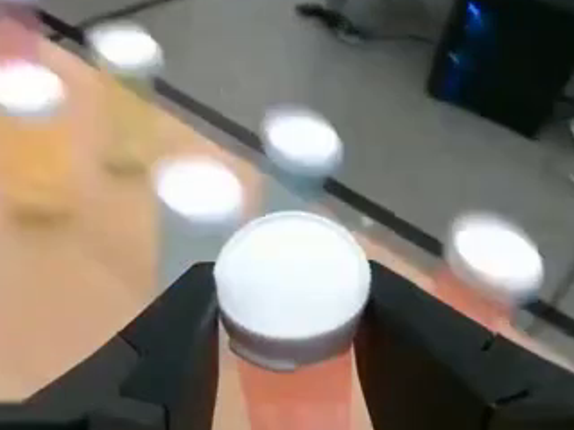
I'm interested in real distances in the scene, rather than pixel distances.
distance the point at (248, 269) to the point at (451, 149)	85 inches.
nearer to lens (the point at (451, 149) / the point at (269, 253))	The point at (269, 253).
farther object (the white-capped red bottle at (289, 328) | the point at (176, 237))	The point at (176, 237).
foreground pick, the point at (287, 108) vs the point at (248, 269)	The point at (248, 269).
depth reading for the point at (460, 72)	91 inches.
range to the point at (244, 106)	83 inches.
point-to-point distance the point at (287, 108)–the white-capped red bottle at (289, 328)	83 inches.
